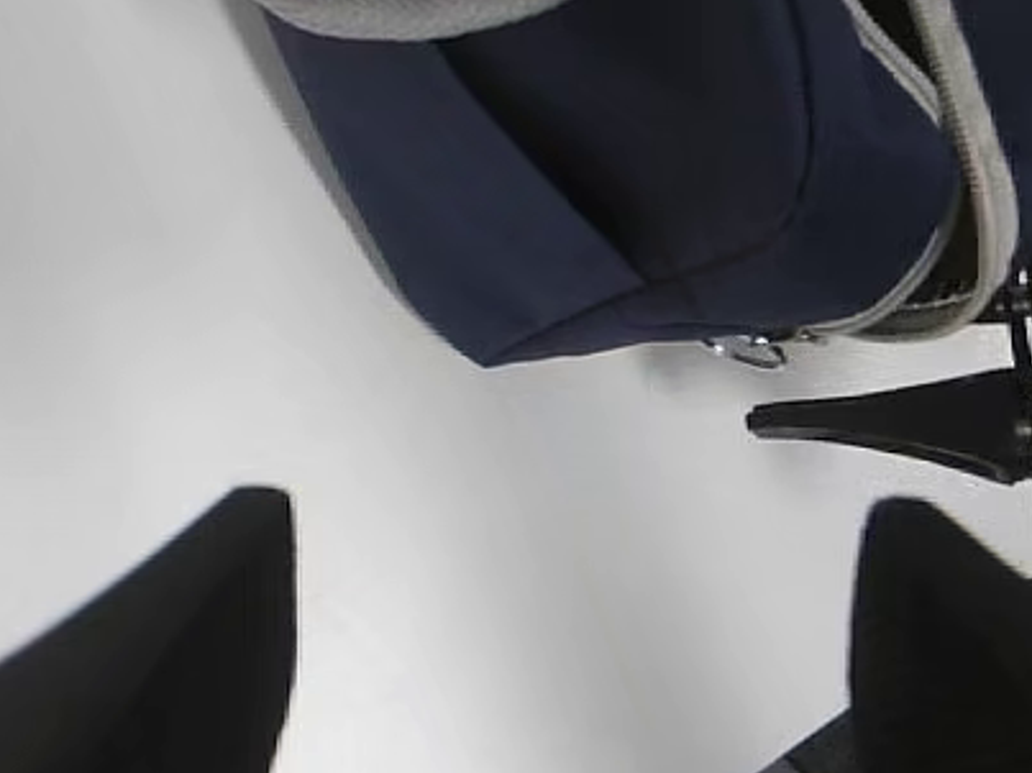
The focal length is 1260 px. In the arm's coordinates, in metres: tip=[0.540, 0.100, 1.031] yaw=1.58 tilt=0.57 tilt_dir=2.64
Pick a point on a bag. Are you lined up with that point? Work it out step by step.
Bag: pixel (679, 42)
Where the gripper would land: (306, 527)
Offset right in the picture ≈ 0.042 m
Offset up in the picture ≈ 0.092 m
Picture right, in the arm's axes = (cos(yaw), sin(yaw)) = (cos(1.58), sin(1.58)) = (-0.009, 1.000)
Picture up, in the arm's axes = (-sin(yaw), cos(yaw)) = (-1.000, -0.009)
Move = offset right * picture right + offset up * picture up = 0.042 * (-0.009, 1.000) + 0.092 * (-1.000, -0.009) = (-0.092, 0.041) m
Goal = tip + move = (0.540, 0.100) + (-0.092, 0.041) = (0.448, 0.141) m
Distance to move = sqrt((-0.092)^2 + 0.041^2) = 0.101 m
Lined up (within 0.02 m)? 0.101 >= 0.02, so no
